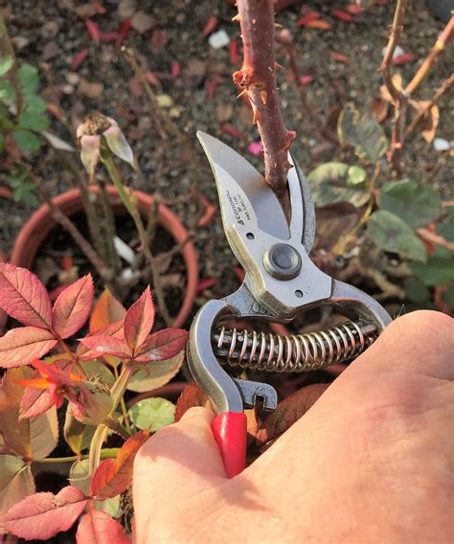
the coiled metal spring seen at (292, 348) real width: 0.017 m
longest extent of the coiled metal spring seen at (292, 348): 0.073 m
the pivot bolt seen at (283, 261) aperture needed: 0.018 m
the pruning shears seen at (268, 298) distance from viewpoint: 0.450 m
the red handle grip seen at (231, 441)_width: 0.013 m
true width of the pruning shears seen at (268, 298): 0.087 m
